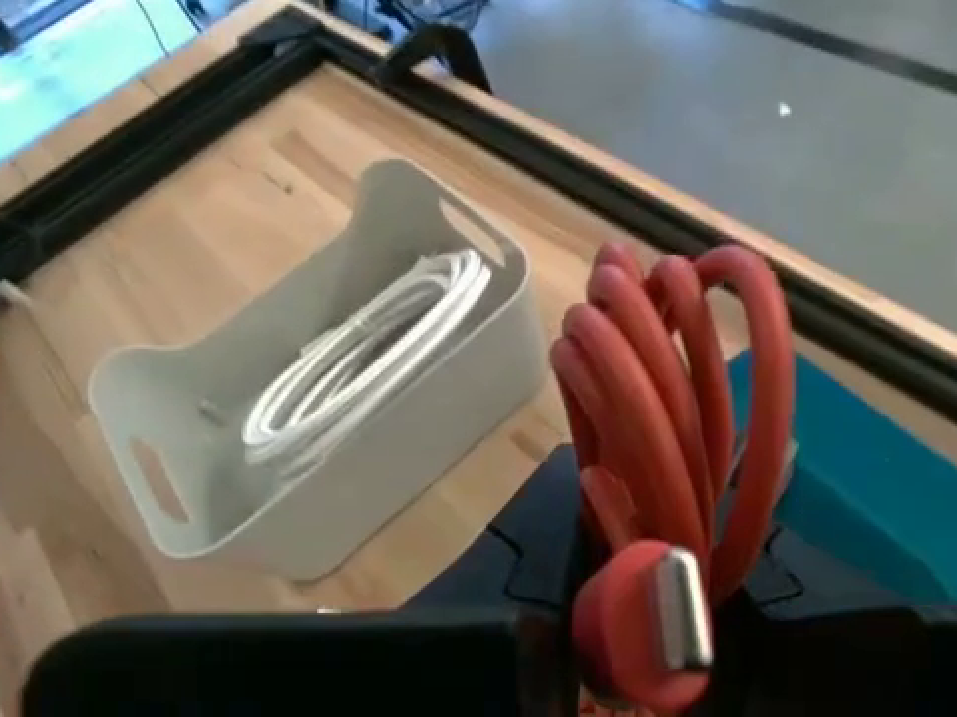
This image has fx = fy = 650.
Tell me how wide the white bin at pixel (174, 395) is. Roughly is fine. 19cm
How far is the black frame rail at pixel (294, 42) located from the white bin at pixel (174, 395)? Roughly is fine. 37cm
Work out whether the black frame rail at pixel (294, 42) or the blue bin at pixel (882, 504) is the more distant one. the black frame rail
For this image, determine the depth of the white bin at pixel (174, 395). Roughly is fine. 34cm
